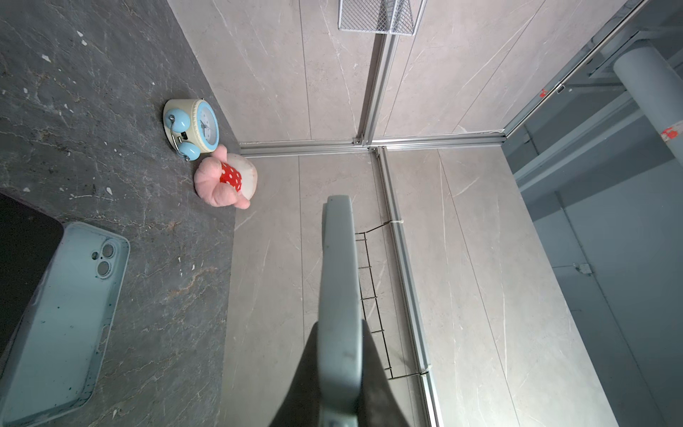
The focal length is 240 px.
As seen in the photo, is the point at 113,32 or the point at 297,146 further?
the point at 297,146

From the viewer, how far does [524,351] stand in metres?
0.64

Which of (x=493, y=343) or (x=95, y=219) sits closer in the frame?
(x=95, y=219)

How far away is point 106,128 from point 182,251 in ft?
0.67

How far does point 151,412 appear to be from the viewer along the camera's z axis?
314mm

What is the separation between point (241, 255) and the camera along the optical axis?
0.69 m

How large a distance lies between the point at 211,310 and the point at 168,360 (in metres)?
0.14

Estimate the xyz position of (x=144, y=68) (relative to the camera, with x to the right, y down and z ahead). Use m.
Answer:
(-0.280, -0.178, 0.340)

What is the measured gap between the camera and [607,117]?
6.008 feet

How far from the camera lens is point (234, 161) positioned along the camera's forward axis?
0.54 metres

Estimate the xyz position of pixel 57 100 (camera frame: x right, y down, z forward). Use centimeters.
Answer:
(-26.3, -8.8, 22.1)

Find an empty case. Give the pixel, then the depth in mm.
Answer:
(67, 314), 217 mm

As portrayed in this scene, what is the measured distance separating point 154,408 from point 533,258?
94.6cm

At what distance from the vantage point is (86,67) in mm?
252

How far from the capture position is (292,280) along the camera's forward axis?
671mm

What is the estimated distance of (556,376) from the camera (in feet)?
2.02

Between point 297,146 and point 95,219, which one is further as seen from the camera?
point 297,146

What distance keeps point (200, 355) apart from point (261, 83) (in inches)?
22.41
